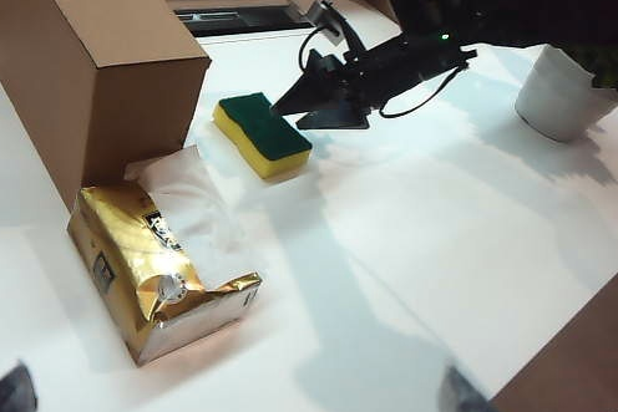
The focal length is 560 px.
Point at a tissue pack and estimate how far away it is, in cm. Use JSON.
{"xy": [161, 273], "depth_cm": 41.5}
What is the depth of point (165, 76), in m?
0.423
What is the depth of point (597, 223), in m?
0.822
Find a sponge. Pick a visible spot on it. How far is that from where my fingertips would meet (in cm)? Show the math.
Where the fingertips would meet: pixel (234, 387), depth: about 9.5 cm
Sponge: pixel (263, 135), depth: about 63.1 cm
Ahead = object depth - fingertip depth = 63.1 - 9.5 = 53.6 cm
Right of the fingertips: about -2.0 cm
Down from the fingertips: about -6.7 cm
Total distance = sqrt(ahead^2 + right^2 + down^2) = sqrt(53.6^2 + (-2.0)^2 + (-6.7)^2) = 54.1 cm
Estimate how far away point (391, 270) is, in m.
0.596
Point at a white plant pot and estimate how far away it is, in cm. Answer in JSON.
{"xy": [561, 91], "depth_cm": 89.8}
